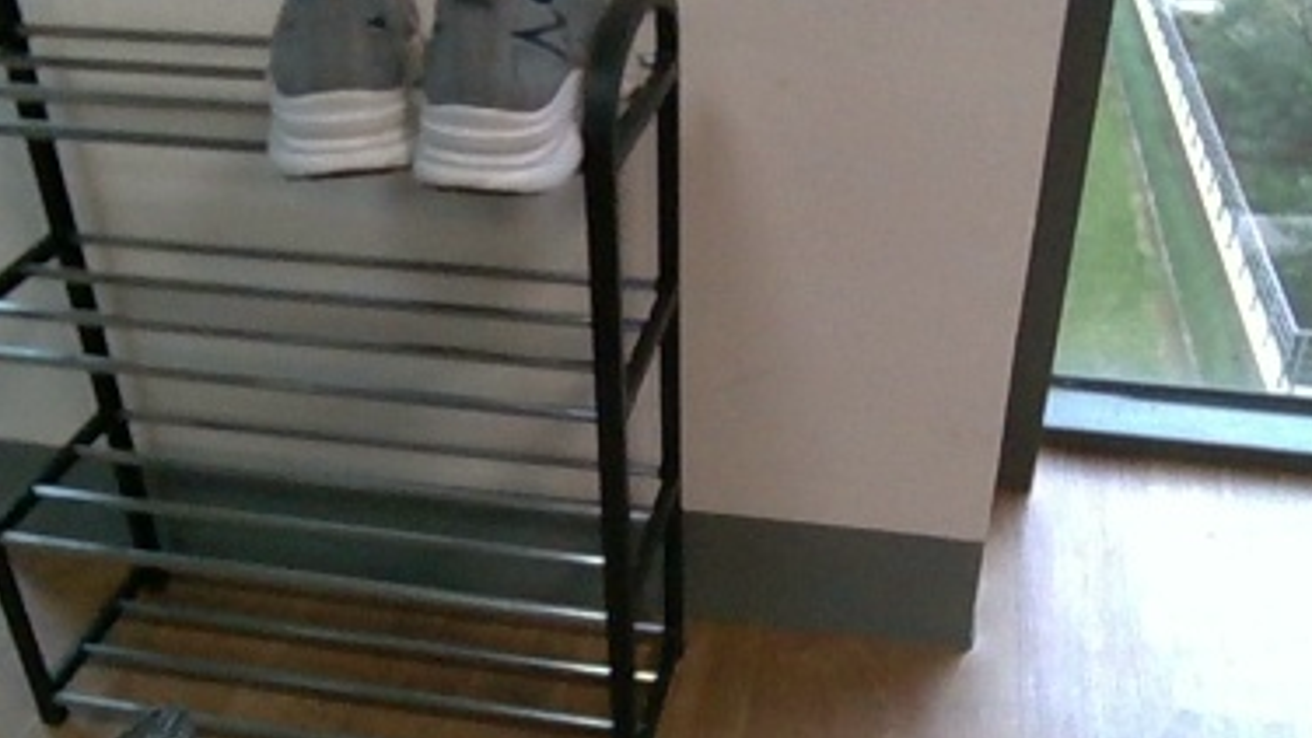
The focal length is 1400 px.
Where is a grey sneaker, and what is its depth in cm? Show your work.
Position in the image: (519, 8)
Edges: (433, 38), (584, 64)
Size in pixels = sqrt((584 - 433)**2 + (64 - 38)**2) = 153 px
True size ~ 8.4 cm
Depth = focal length * true size / size in pixels = 1400 * 8.4 / 153 = 76.9 cm
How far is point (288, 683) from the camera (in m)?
1.116
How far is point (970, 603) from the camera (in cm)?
119.2
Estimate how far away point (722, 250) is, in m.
1.072
